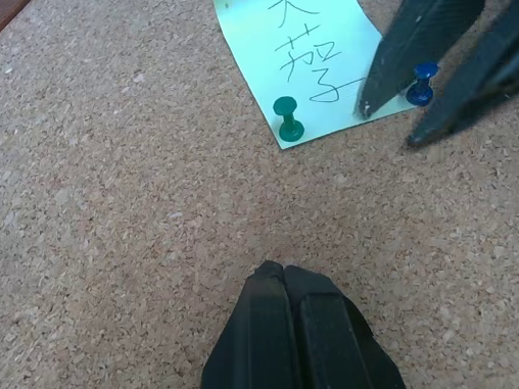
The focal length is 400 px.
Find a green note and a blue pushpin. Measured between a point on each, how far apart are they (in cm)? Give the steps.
Green note: pixel (305, 50), depth ≈ 14.2 cm
Blue pushpin: pixel (419, 95), depth ≈ 12.3 cm
Gap in the image plane ≈ 4.0 cm
Depth gap = 14.2 - 12.3 = 1.9 cm
Total distance = √(gap in the image plane² + depth gap²) = √(4.0² + 1.9²) = 4.4 cm
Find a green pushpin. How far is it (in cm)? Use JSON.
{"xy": [292, 129], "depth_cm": 12.3}
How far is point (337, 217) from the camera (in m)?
0.11
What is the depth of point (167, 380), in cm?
9.9
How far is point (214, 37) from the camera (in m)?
0.15
